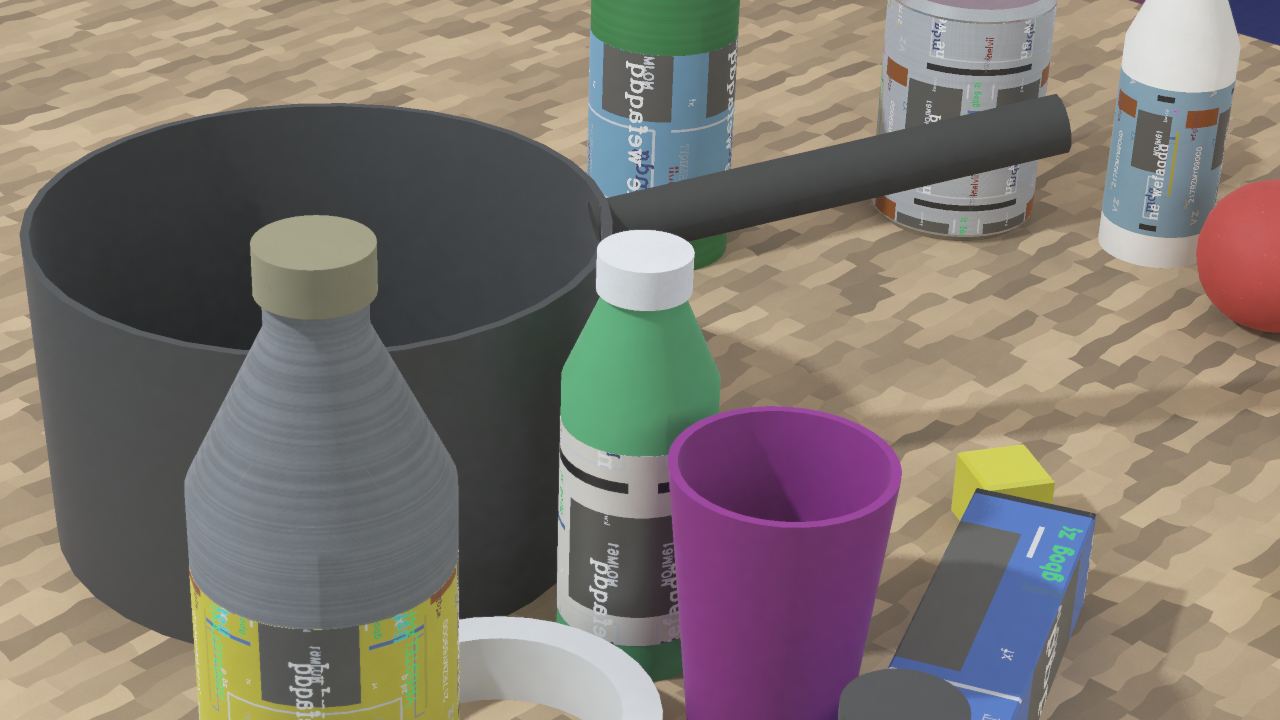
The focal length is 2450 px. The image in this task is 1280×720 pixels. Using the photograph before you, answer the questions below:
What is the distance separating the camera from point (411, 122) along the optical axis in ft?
3.02

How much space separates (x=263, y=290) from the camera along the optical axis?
0.58m

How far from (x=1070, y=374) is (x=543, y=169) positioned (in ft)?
0.80

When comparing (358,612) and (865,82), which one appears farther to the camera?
(865,82)

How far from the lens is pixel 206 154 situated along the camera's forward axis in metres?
0.92

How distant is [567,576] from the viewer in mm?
796

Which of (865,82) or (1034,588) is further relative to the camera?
(865,82)

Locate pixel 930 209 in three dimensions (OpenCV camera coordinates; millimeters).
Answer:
(130, -67, 1094)

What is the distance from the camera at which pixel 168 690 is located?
79.0cm

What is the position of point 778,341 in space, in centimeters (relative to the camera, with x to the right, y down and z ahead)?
(5.7, -0.8, 101.3)

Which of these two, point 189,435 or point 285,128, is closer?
point 189,435

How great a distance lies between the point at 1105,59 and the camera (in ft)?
4.28

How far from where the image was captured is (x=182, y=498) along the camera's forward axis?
0.78m

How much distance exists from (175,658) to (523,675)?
11.7 centimetres

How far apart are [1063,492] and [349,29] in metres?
0.55

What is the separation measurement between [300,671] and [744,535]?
15.2 cm

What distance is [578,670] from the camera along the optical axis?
0.78 meters
